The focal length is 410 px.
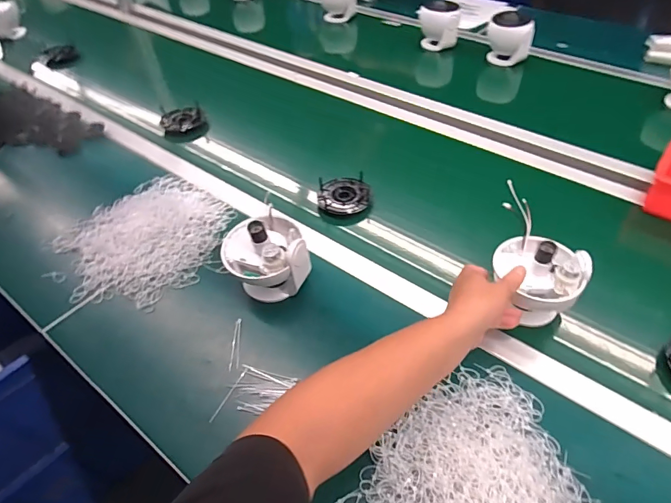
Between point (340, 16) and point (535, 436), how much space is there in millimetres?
1376

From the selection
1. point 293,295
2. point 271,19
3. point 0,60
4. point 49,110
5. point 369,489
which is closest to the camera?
point 369,489

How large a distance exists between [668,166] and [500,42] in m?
0.607

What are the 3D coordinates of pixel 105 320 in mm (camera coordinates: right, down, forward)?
(-340, 105, 633)

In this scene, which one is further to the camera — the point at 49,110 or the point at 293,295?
the point at 49,110

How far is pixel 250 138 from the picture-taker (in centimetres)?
182.2

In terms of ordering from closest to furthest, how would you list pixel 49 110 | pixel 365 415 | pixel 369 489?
pixel 365 415
pixel 369 489
pixel 49 110

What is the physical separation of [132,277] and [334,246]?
0.322 m

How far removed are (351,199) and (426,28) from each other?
74.3 centimetres

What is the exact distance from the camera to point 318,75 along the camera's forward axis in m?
1.202

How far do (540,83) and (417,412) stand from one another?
3.462ft

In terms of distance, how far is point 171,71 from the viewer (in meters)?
1.773

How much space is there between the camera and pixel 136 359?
584 millimetres

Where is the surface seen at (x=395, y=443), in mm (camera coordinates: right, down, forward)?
(69, 219, 447)

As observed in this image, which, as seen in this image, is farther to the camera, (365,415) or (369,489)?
(369,489)

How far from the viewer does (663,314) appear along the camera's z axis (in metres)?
0.717

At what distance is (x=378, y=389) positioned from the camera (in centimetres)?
38.0

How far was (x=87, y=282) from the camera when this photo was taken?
67.0 centimetres

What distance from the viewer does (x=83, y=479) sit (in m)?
1.016

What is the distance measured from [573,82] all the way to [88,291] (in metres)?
1.224

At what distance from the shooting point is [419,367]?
0.403 metres

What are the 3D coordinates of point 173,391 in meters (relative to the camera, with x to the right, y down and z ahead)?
(-0.210, 0.185, 0.541)

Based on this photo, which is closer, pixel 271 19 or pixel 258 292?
pixel 258 292
